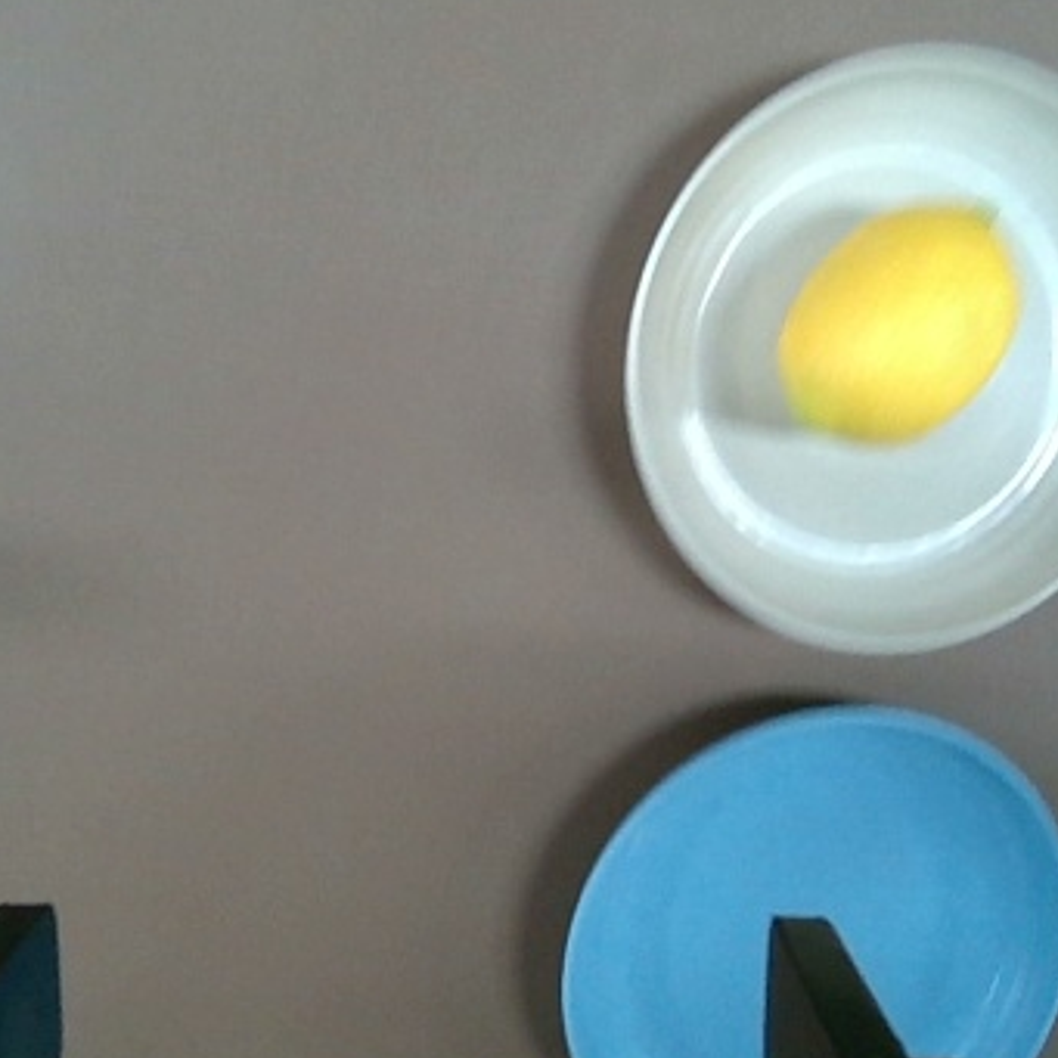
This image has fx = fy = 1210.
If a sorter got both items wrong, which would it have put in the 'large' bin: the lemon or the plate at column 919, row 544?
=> The lemon.
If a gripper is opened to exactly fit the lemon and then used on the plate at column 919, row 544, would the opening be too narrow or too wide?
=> Too narrow.
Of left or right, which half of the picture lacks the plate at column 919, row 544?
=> Left.
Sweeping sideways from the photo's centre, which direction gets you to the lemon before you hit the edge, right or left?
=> Right.
